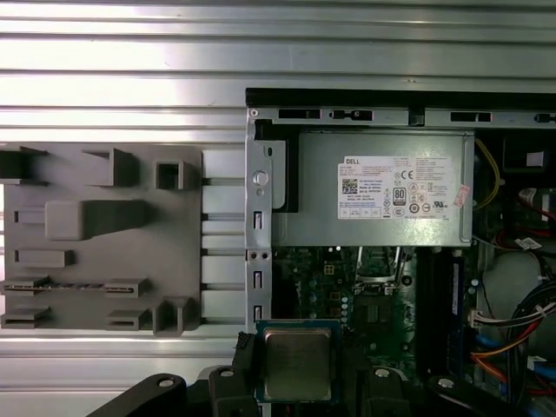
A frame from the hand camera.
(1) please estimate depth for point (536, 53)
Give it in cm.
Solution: 38.9 centimeters
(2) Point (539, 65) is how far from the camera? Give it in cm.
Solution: 38.9 centimeters
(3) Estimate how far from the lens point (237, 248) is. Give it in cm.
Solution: 39.1 centimeters
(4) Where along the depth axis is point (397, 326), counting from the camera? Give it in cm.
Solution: 38.2 centimeters
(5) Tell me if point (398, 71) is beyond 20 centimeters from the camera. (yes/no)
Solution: Yes
